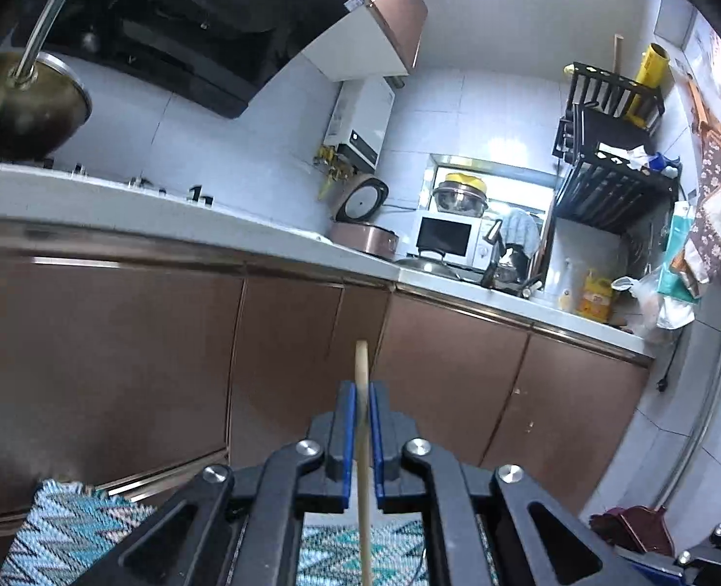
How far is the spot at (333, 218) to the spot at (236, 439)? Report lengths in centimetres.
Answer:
123 centimetres
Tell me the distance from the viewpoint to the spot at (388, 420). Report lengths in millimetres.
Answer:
88 millimetres
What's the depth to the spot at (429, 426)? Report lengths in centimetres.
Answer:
88 centimetres
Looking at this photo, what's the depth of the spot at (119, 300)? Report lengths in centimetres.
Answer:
25 centimetres
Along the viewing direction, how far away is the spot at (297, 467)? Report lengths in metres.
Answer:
0.07 metres
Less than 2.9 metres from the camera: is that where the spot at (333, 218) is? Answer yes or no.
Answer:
yes
